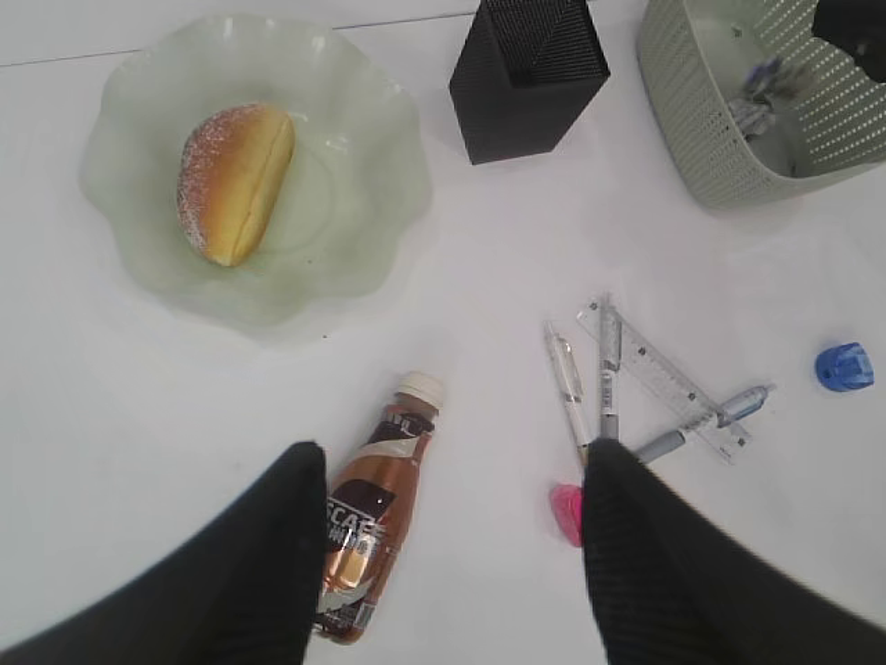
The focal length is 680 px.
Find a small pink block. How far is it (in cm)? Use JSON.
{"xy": [564, 495], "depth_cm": 46.6}
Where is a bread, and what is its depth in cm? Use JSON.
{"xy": [238, 153], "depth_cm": 43.5}
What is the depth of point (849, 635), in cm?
6.5
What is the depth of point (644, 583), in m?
0.089
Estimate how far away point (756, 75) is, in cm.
60.3
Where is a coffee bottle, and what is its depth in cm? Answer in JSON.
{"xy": [370, 499], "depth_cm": 40.9}
